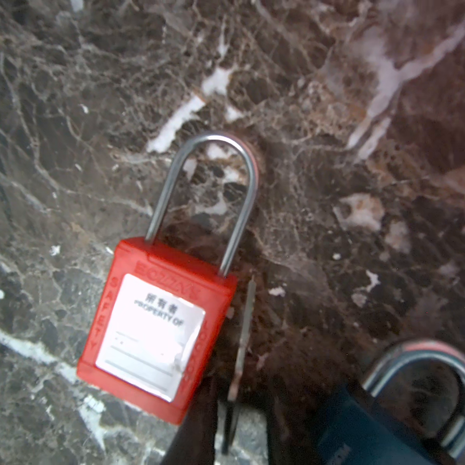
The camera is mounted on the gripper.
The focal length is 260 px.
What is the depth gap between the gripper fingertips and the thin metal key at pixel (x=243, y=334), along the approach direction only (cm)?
In the pointing direction, the distance still to close between the jaws and the thin metal key at pixel (x=243, y=334) is 0.9 cm.
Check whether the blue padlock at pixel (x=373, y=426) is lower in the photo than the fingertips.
Yes.
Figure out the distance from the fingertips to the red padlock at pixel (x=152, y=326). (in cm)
The gap between the jaw tips and the red padlock at pixel (x=152, y=326) is about 3.8 cm.
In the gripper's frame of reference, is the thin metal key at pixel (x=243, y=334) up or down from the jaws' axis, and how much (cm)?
The up/down move of the end effector in its own frame that lines it up with the thin metal key at pixel (x=243, y=334) is 1.5 cm up.
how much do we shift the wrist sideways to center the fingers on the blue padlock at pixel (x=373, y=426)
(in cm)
With respect to the gripper tips, the lateral displacement of the blue padlock at pixel (x=373, y=426) is 4.3 cm to the right.
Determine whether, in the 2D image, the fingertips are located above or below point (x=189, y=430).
In the 2D image, the fingertips are above point (x=189, y=430).
